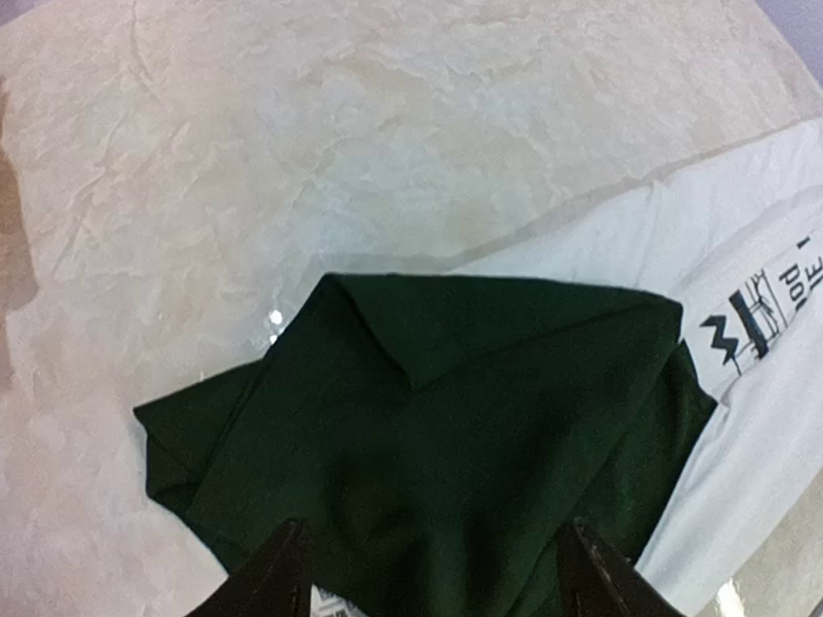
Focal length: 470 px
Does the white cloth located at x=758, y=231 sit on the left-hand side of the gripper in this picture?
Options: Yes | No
No
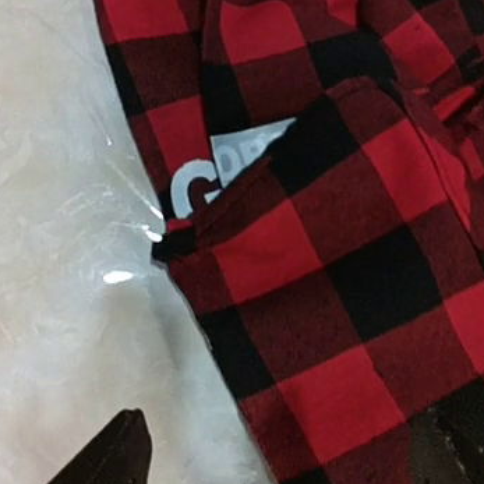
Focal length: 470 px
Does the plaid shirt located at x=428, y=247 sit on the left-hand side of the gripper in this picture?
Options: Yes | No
No
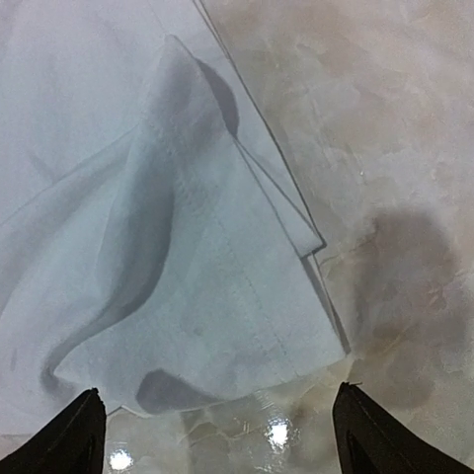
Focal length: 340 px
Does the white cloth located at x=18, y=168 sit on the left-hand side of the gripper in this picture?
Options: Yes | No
Yes
